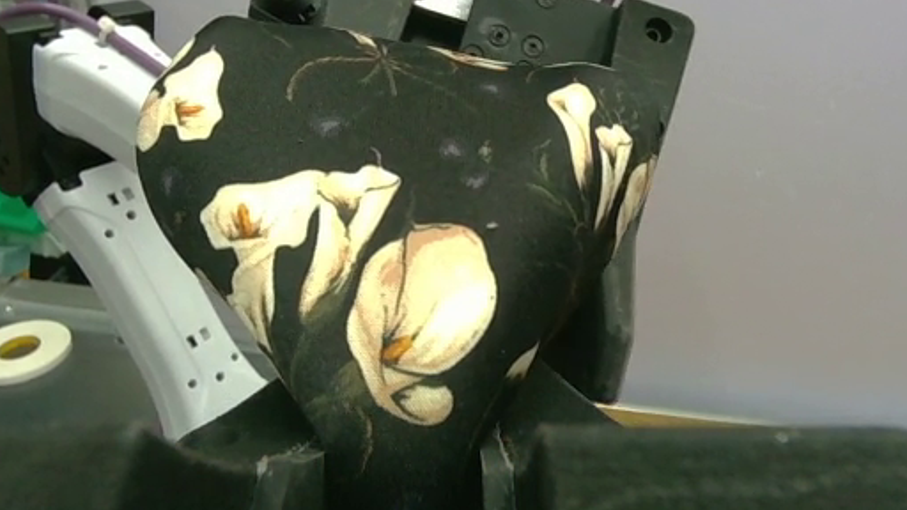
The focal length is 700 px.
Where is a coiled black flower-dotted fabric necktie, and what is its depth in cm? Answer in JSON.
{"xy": [403, 209], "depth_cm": 8.0}
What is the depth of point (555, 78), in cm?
10.0
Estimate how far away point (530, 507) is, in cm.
3.1
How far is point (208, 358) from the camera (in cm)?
45.4
